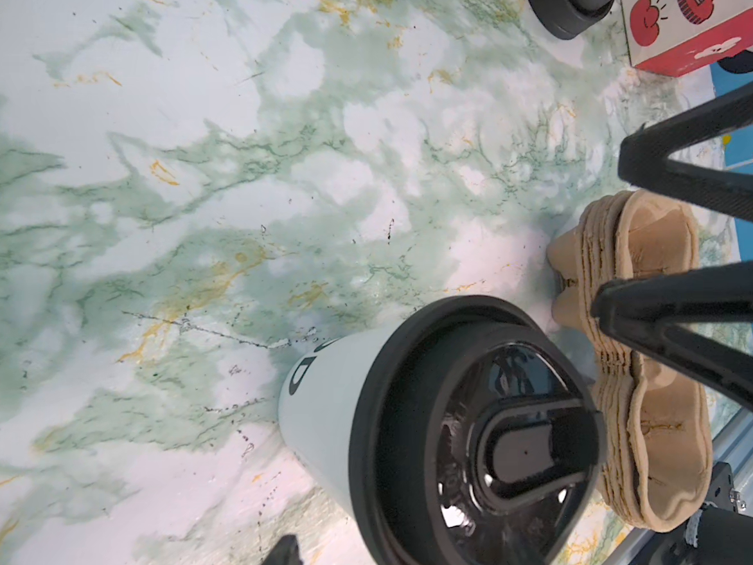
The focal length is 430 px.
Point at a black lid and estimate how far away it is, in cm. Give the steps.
Pixel: (478, 431)
Edge pixels: (366, 543), (566, 359)
Size in pixels = sqrt((566 - 366)^2 + (543 - 359)^2) = 272 px
Actual size ≈ 8.0 cm
Distance from the camera = focal length * actual size / size in pixels = 430 * 8.0 / 272 = 12.6 cm
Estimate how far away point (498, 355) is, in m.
0.127
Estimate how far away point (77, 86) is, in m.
0.171
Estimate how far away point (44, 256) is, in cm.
16.3
